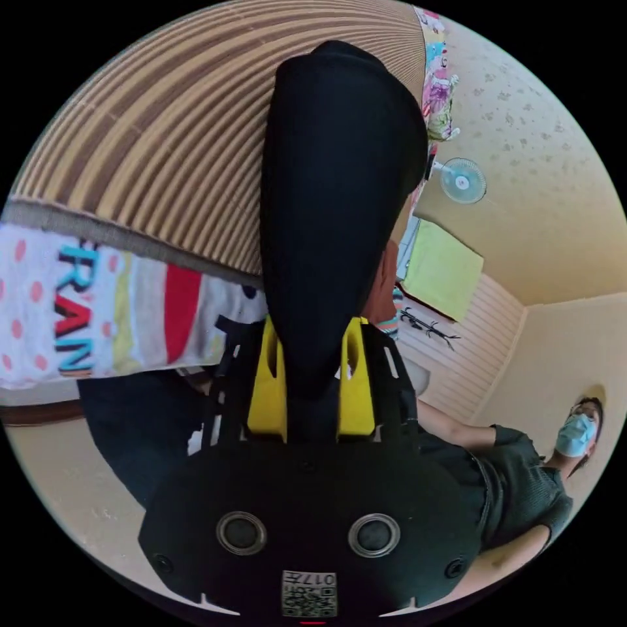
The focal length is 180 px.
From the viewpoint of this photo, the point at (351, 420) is 6.5 cm away.
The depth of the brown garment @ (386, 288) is 66.7 cm.
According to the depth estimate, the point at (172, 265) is 6.5 cm from the camera.
